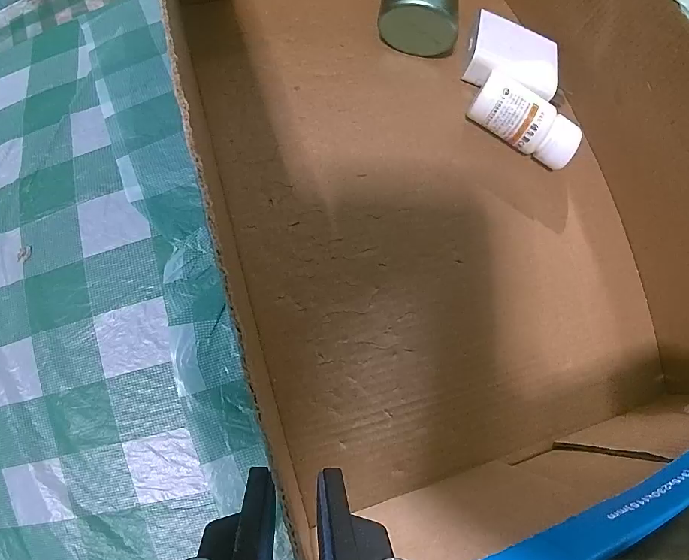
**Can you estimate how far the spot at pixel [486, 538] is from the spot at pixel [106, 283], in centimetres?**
~18.9 centimetres

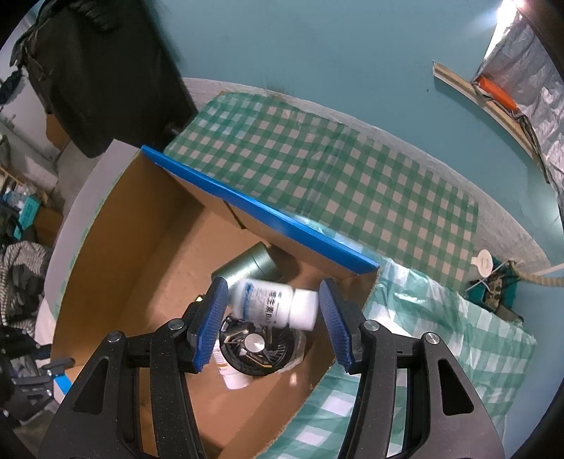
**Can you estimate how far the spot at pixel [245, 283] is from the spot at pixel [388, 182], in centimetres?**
~65.2 centimetres

